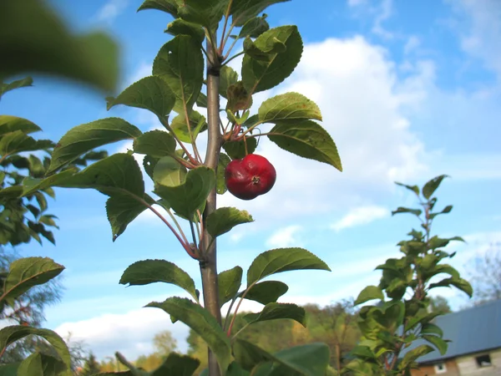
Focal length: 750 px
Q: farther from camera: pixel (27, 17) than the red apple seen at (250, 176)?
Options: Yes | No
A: No
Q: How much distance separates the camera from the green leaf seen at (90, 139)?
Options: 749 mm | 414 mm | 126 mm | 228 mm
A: 749 mm
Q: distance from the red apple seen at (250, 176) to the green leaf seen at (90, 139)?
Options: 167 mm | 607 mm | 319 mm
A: 167 mm
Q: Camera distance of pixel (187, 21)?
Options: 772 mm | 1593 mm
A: 772 mm
